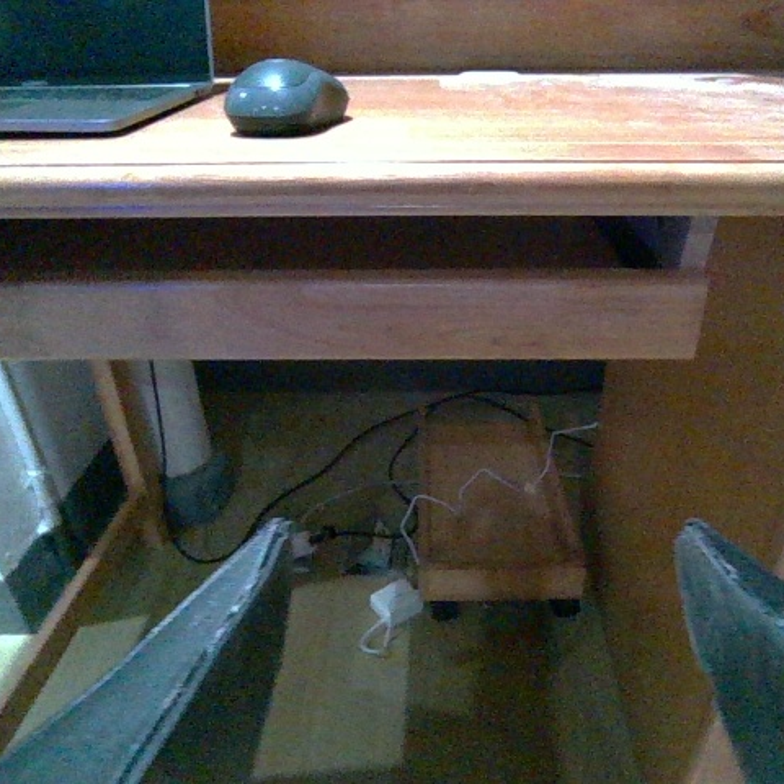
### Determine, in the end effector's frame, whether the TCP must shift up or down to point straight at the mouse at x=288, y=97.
Up

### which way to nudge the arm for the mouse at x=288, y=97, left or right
Left

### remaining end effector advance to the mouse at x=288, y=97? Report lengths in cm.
34.0 cm

